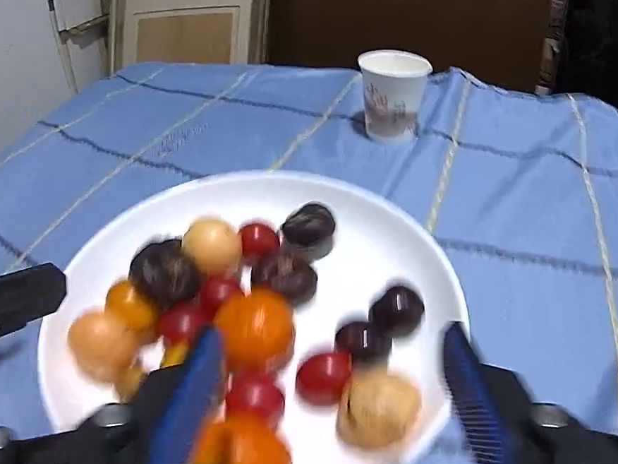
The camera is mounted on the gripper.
Operator: For this image, determine the depth of the paper cup.
(A) 42 cm (B) 29 cm
Robot: A
Operator: How far does the paper cup at x=394, y=105 sit from the white plate at x=401, y=248?
(A) 11 cm (B) 18 cm (C) 4 cm (D) 7 cm
Robot: B
Operator: Jaw opening for the paper cup?
(A) 9 cm (B) 6 cm
Robot: B
